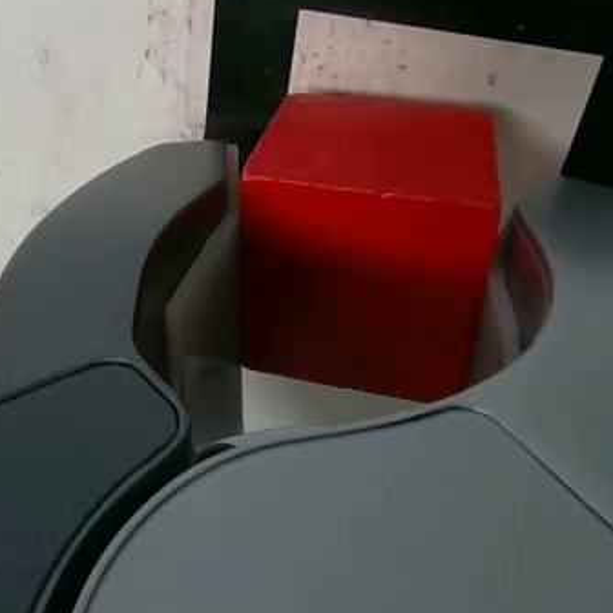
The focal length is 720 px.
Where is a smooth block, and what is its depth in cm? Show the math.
Pixel: (369, 194)
Edges: (241, 229), (491, 260)
Apparent span = sqrt((491 - 241)**2 + (260 - 229)**2) = 252 px
Actual span ~ 3.8 cm
Distance = focal length * actual span / apparent span = 720 * 3.8 / 252 = 10.9 cm
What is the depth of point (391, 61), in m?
0.149
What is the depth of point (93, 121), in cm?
17.3
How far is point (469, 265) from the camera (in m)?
0.105
